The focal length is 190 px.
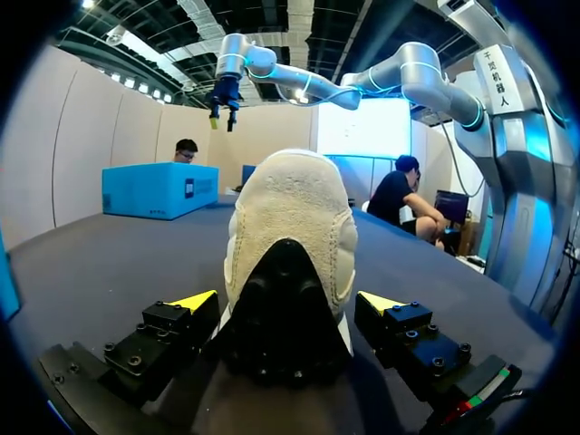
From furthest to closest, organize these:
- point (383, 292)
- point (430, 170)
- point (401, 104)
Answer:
point (430, 170) → point (401, 104) → point (383, 292)

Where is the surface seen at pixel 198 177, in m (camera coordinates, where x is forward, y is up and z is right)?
(0.541, 0.139, -0.279)

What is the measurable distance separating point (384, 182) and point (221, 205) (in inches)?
45.83

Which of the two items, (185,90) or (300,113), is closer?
(300,113)

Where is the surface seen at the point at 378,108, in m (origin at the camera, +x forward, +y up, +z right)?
(1.543, 1.153, 0.915)

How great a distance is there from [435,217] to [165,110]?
10.214 feet

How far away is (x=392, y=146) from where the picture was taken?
5.065ft

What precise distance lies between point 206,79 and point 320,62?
10.565 ft

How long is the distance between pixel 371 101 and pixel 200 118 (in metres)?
2.25

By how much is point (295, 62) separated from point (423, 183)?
178.56 inches

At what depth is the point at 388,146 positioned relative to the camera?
5.165ft

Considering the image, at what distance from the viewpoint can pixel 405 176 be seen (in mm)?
1197

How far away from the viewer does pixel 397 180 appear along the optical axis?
1.18 metres

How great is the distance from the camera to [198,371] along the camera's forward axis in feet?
0.25

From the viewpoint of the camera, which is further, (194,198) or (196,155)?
(196,155)

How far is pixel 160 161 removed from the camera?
6.875 feet

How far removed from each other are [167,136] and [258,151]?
1324mm

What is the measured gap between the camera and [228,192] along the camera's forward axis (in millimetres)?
1862

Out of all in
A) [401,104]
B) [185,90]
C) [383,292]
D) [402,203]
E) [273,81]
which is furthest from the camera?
[185,90]

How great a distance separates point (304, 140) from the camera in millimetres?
2282

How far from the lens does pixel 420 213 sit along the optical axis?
100.6 centimetres

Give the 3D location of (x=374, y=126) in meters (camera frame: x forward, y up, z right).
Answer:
(1.620, 0.961, 0.870)

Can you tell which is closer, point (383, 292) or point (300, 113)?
point (383, 292)
